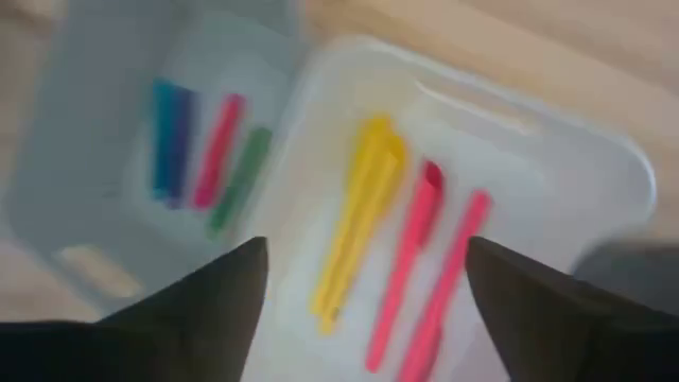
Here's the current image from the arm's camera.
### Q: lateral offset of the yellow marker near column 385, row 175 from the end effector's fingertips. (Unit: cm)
2.0 centimetres to the right.

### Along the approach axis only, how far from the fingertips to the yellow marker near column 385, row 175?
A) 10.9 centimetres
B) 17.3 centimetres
A

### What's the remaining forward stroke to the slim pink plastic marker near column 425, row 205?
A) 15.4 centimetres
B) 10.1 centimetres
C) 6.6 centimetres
B

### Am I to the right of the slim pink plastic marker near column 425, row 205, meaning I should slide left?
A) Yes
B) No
B

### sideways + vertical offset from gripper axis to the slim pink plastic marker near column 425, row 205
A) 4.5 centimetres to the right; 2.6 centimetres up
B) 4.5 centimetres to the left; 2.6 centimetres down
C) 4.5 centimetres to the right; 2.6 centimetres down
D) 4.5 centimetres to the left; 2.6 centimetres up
C

